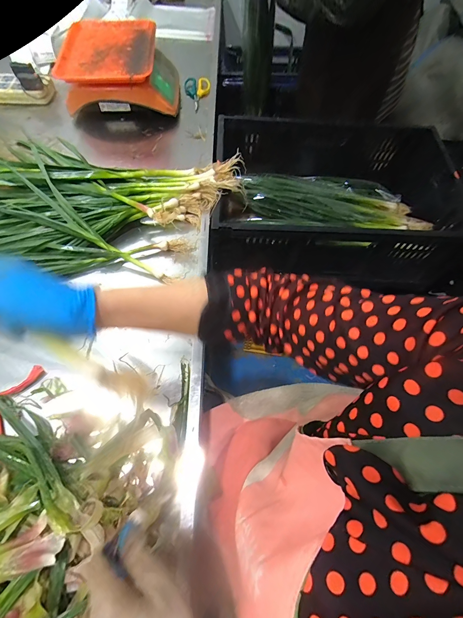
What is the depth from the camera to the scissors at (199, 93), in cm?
84.2
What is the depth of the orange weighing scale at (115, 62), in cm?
78.6
